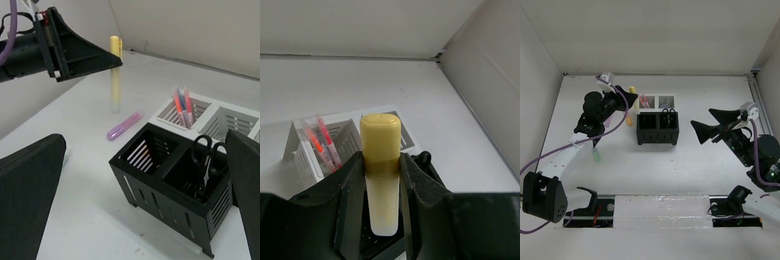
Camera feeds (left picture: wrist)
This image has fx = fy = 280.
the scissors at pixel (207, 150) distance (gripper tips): 28 centimeters
